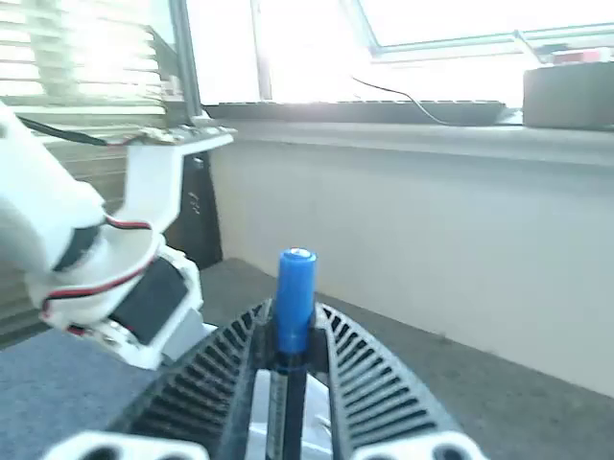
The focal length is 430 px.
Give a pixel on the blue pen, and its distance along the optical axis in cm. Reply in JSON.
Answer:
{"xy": [295, 298], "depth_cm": 12.4}

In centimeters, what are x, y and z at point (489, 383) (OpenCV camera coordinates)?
(18.7, 16.9, 47.8)

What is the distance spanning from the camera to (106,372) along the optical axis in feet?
1.684

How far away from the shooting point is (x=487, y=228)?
0.505 m

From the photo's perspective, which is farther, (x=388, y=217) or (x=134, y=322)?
(x=388, y=217)

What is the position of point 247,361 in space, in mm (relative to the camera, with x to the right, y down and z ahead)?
(-17, 32, 104)

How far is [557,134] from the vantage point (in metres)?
0.418

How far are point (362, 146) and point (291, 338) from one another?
48.6 centimetres

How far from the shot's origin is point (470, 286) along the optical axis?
1.752ft

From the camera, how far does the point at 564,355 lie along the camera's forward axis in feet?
1.579

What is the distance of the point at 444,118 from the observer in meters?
0.499

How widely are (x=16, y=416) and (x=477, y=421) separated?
1.539ft

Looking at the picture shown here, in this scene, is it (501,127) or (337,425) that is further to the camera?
(501,127)

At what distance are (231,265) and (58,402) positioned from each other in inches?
15.37

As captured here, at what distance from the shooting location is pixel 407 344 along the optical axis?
21.82 inches

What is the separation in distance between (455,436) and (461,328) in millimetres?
507

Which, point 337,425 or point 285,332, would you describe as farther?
point 285,332

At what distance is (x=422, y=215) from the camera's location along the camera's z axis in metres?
0.555
